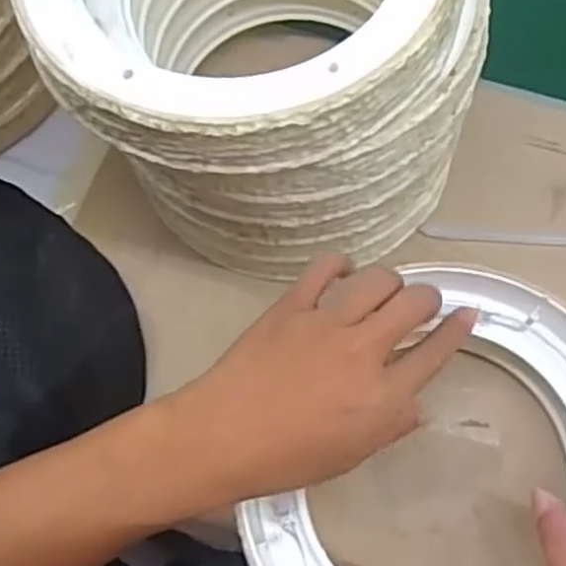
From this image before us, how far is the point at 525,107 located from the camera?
504mm

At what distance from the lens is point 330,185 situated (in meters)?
0.357

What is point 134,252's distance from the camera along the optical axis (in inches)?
19.38

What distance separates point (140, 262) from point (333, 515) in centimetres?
19.8

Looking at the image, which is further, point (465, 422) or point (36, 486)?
point (465, 422)

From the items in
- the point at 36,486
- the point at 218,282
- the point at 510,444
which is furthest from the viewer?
the point at 218,282

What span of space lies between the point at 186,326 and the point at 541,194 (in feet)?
0.814

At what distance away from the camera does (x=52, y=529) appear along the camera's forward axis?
31.5cm

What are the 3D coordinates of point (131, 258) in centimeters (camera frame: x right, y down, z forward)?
(-9.6, -1.6, 49.0)

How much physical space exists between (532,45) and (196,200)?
2.166ft

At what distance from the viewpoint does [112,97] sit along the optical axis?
31.2cm

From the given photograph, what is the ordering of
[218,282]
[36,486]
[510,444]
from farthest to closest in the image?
[218,282], [510,444], [36,486]

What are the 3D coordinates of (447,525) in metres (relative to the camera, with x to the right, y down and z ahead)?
(0.096, 0.140, 0.432)

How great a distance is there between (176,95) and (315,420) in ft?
0.510

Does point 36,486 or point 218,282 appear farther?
point 218,282

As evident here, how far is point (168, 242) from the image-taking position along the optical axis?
1.630 feet

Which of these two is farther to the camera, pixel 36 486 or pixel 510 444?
pixel 510 444

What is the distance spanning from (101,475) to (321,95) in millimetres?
184

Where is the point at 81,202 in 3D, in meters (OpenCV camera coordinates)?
(-0.135, -0.055, 0.514)

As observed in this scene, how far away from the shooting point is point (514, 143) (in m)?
0.498

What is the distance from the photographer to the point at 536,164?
1.612ft

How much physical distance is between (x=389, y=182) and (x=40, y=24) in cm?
18.1

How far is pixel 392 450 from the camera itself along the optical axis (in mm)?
446
